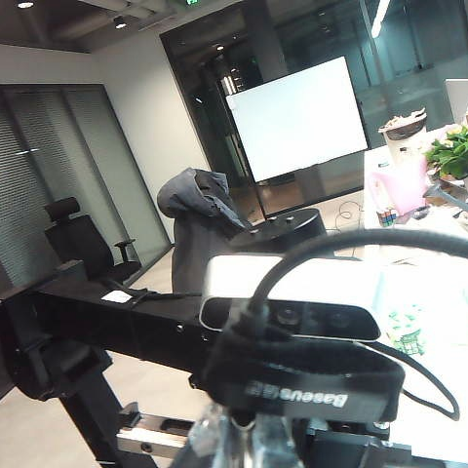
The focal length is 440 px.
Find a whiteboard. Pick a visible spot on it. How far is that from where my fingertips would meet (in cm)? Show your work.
Where the fingertips would meet: pixel (243, 405), depth ≈ 9.6 cm
Whiteboard: pixel (296, 121), depth ≈ 437.5 cm
Ahead = object depth - fingertip depth = 437.5 - 9.6 = 427.9 cm
Right of the fingertips ≈ 13.2 cm
Down from the fingertips ≈ -113.4 cm
Total distance = sqrt(ahead^2 + right^2 + down^2) = sqrt(427.9^2 + 13.2^2 + (-113.4)^2) = 442.9 cm
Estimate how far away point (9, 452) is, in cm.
247.1
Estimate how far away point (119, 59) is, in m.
5.456
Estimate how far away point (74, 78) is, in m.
5.106
